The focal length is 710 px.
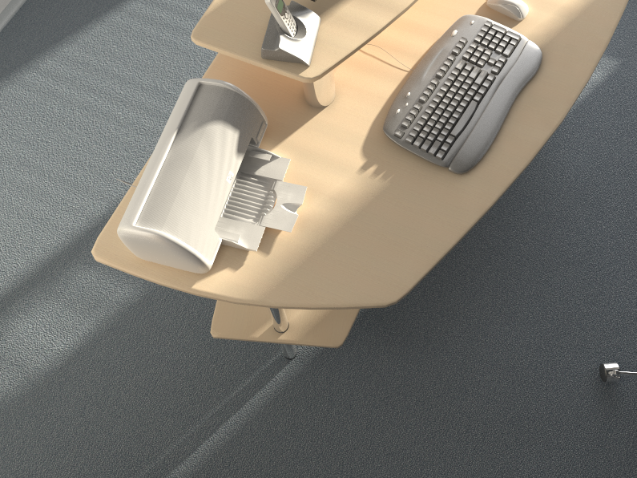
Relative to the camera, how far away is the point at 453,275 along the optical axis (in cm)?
240

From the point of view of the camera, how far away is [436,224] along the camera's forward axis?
1670 millimetres

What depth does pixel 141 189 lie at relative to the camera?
159 centimetres

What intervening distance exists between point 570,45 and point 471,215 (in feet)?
1.95

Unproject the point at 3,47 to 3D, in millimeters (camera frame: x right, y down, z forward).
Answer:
(-1269, -771, 2944)

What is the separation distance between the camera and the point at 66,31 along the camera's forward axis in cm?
296

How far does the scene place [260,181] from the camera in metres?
1.74

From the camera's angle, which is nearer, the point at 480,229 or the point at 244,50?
the point at 244,50

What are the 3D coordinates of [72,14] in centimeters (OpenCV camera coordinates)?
(-101, -93, 300)

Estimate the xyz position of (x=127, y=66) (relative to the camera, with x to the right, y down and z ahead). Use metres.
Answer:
(-0.75, -0.68, 2.87)

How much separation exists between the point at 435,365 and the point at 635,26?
1646mm

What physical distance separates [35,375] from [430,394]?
4.17 ft

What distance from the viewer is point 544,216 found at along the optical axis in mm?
2475

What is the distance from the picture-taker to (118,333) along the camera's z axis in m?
2.38

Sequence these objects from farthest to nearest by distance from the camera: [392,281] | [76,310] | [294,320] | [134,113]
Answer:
[134,113]
[76,310]
[294,320]
[392,281]

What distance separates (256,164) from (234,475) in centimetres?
99

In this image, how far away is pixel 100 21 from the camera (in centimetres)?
298

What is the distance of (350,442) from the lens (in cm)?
218

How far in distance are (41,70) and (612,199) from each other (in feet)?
7.36

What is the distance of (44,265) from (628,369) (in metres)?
1.98

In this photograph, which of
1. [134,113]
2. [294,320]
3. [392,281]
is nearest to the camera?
[392,281]

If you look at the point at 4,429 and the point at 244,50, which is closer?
the point at 244,50
